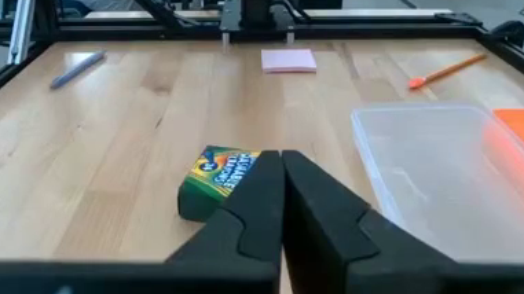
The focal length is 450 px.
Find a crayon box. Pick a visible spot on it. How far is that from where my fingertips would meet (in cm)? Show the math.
Where the fingertips would meet: at (279, 179), depth ≈ 10.9 cm
Crayon box: at (216, 179), depth ≈ 35.6 cm
Ahead = object depth - fingertip depth = 35.6 - 10.9 = 24.7 cm
Right of the fingertips ≈ -2.6 cm
Down from the fingertips ≈ 4.2 cm
Distance = √(ahead² + right² + down²) = √(24.7² + (-2.6)² + 4.2²) = 25.2 cm
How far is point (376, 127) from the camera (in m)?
0.481
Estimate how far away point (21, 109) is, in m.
0.539
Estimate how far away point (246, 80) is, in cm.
60.8
